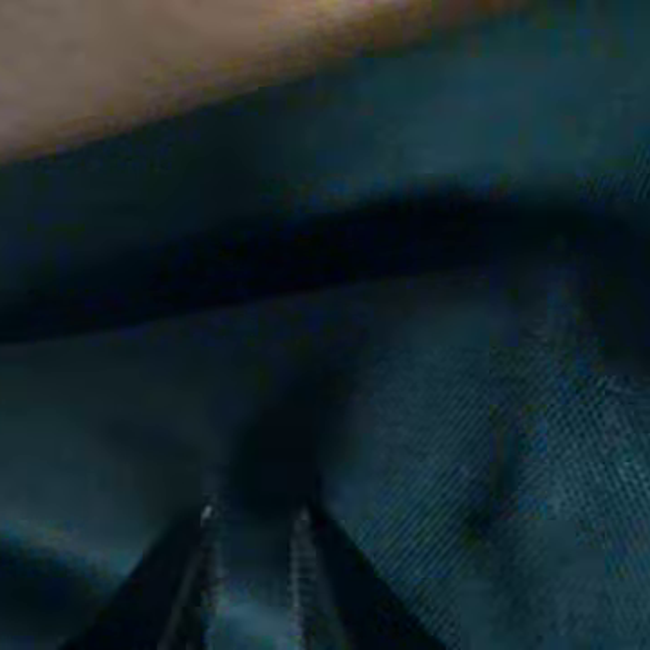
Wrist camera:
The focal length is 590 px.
Input: What's the planar correction from the current tool axis to the grey garment at (x=576, y=493) in centimeters? Roughly is fine. Answer in a sentence.
Output: Translate 6 cm to the right and 0 cm up.
Input: How much farther forward along the approach axis is the grey garment at (x=576, y=493) than the fingertips in centimeters? Roughly is fine. Tell me briefly.
Output: Close to 1 cm.
